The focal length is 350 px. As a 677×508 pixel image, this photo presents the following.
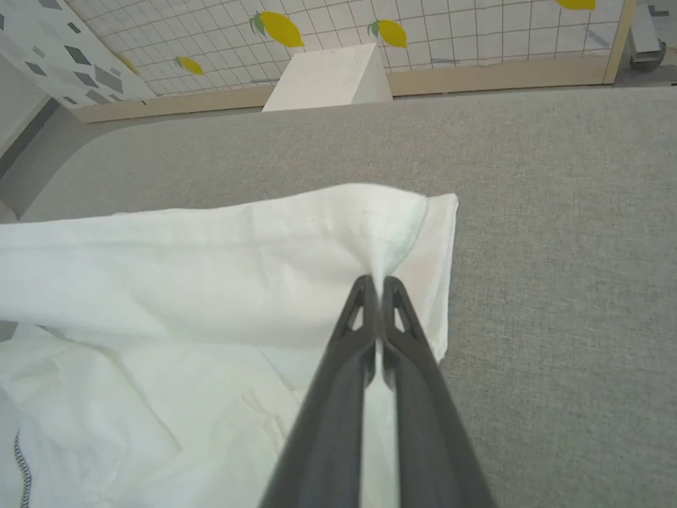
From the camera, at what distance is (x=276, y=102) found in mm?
772

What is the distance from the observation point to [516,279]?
173 millimetres

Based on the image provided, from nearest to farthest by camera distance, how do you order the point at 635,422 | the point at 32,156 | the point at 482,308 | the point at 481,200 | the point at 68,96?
the point at 635,422 < the point at 482,308 < the point at 481,200 < the point at 68,96 < the point at 32,156

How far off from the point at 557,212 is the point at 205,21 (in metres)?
0.964

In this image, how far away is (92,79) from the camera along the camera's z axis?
3.894 ft

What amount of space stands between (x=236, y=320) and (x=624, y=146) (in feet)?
0.796

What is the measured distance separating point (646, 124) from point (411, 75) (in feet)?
2.224

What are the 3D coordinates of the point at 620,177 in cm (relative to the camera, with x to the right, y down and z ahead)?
(16.1, -4.4, 18.3)

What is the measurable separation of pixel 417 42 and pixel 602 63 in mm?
363

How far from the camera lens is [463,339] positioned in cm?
16.7

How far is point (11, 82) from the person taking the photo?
1.565m

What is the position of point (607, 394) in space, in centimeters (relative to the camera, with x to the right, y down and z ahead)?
(11.3, 6.0, 13.5)

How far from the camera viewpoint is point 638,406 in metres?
0.130

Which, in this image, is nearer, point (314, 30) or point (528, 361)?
point (528, 361)

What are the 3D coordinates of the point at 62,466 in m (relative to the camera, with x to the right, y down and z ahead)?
(-0.165, 0.127, 0.211)

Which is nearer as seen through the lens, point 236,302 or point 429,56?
point 236,302

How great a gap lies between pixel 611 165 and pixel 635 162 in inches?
0.50

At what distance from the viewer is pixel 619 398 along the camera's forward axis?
0.133 m

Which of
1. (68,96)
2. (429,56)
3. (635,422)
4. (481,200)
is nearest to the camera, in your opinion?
(635,422)

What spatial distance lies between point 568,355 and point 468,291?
0.054m

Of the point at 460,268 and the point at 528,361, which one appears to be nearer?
the point at 528,361

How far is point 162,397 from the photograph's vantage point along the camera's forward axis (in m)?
0.206

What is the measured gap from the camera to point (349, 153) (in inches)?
10.62
